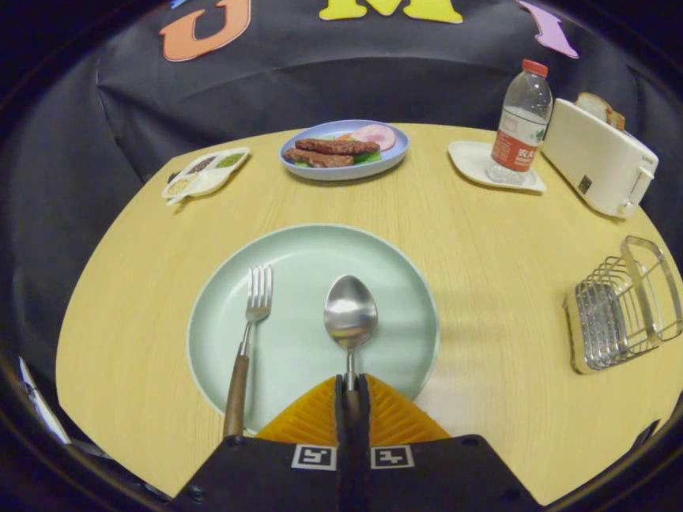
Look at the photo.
distance camera to the pale green plate at pixel [213, 325]: 209 millimeters
shallower of point [239, 303] and the steel spoon at pixel [350, 314]: The steel spoon at pixel [350, 314]
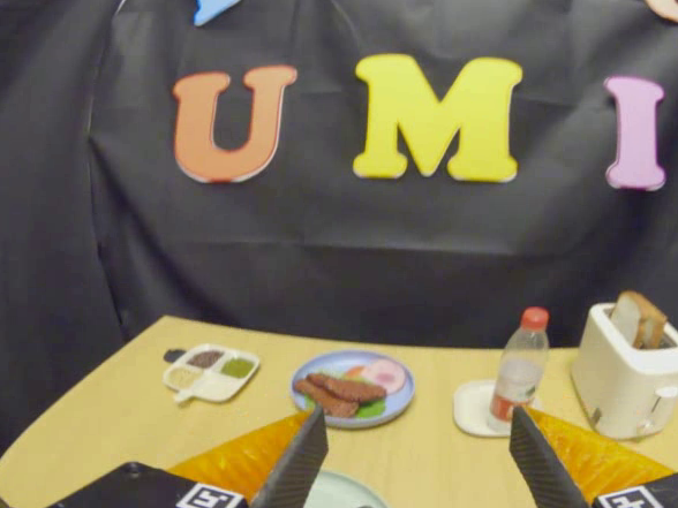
distance camera to point [527, 52]: 607 millimeters
shallower of the white coaster at pixel [471, 409] and the wooden table at pixel [451, 507]: The wooden table
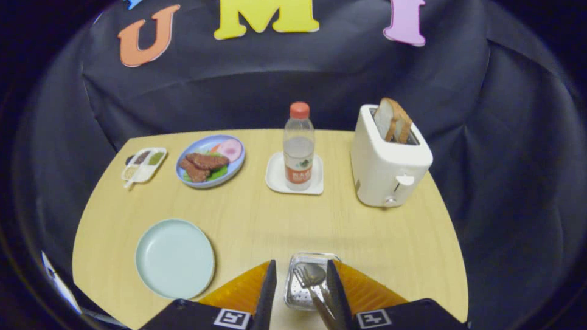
distance camera to the pale plate at pixel [175, 258]: 315 millimeters
shallower of point [247, 148] and point [258, 317]: Point [258, 317]
